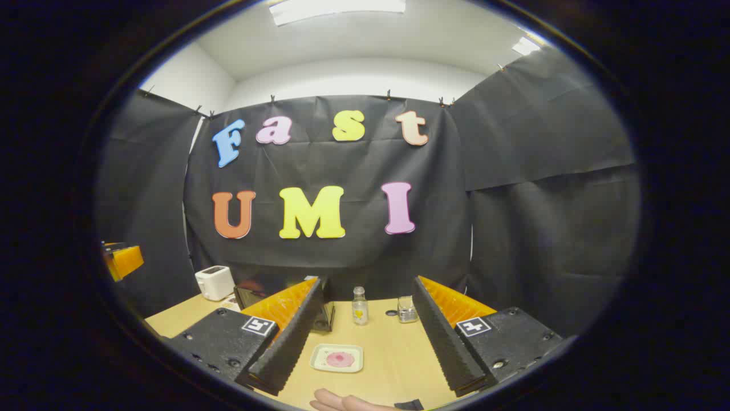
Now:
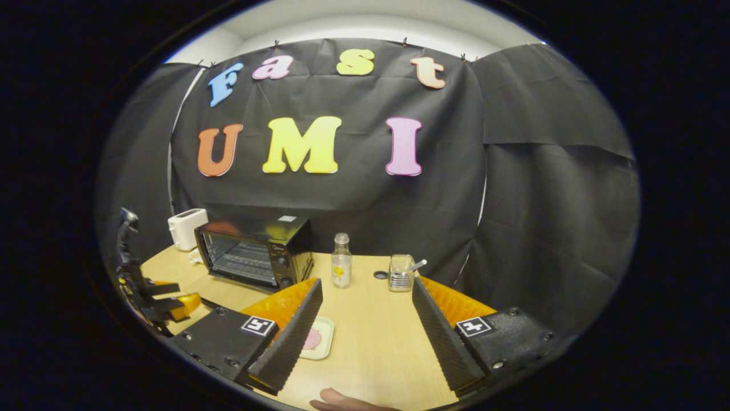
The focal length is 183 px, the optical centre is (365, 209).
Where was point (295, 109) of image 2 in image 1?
[301, 179]
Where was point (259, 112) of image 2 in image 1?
[268, 180]
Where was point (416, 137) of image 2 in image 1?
[408, 198]
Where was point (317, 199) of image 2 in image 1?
[330, 258]
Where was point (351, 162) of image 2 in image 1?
[355, 227]
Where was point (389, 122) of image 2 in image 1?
[383, 188]
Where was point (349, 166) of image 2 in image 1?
[354, 230]
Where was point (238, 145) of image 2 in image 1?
[253, 212]
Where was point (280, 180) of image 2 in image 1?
[296, 244]
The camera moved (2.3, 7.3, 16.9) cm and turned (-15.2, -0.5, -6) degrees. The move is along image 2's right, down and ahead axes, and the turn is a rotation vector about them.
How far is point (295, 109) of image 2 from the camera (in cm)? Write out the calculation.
Same point in image 1: (301, 179)
Lens distortion: too large to triangulate
Estimated depth ≈ 69.7 cm
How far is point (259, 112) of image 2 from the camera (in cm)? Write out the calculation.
Same point in image 1: (268, 180)
Lens distortion: too large to triangulate
Estimated depth ≈ 67.3 cm
